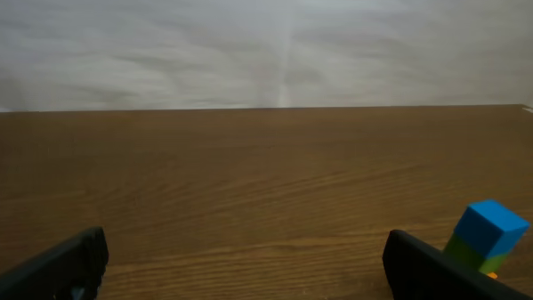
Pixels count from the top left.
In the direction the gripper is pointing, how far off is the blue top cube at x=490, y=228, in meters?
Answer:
Counting only the direction the gripper points, the blue top cube at x=490, y=228 is ahead of the jaw tips by 0.103m.
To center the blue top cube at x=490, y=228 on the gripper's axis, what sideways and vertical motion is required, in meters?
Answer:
The alignment correction needed for the blue top cube at x=490, y=228 in the tool frame is 0.180m to the right and 0.080m down.
